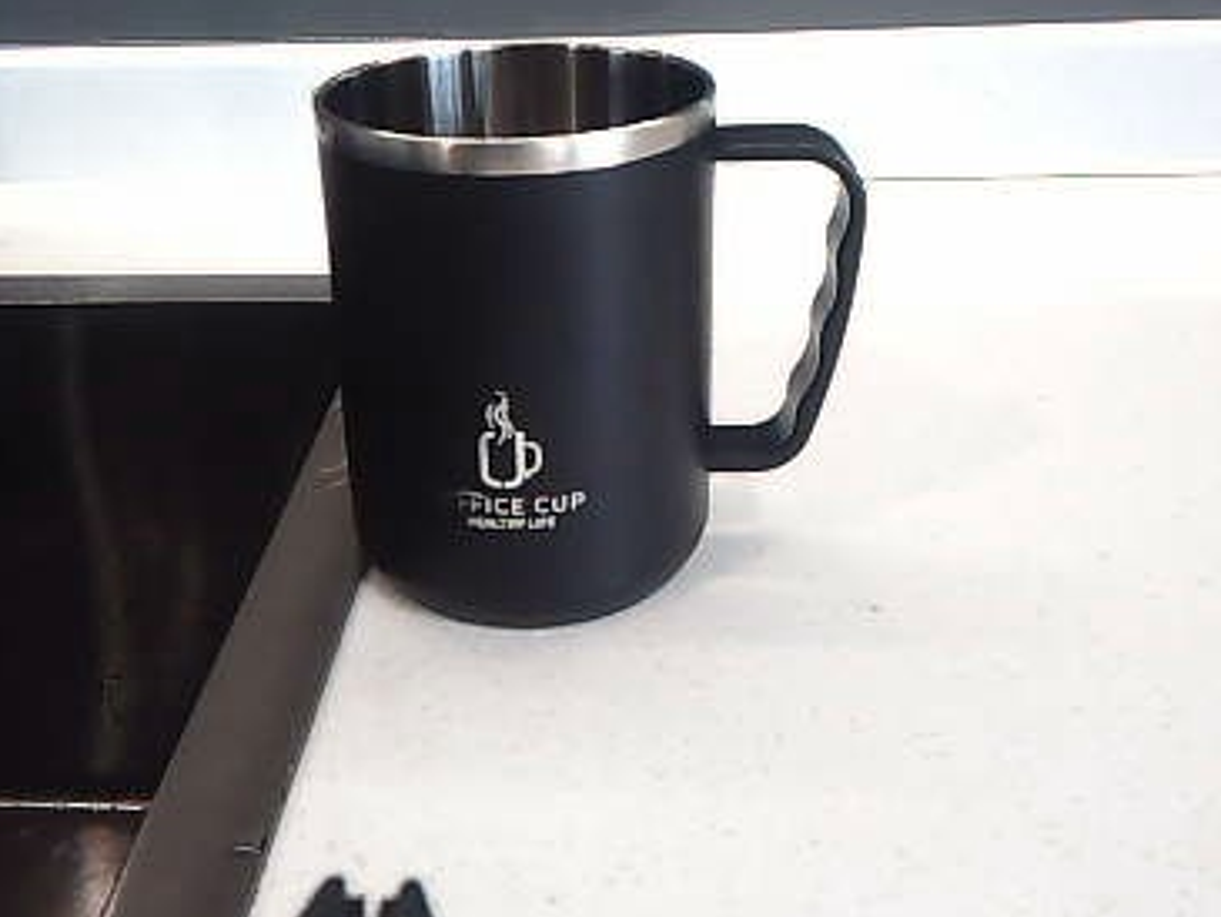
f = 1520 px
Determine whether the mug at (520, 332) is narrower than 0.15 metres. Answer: yes
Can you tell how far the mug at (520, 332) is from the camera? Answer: It's roughly 0.296 metres from the lens.
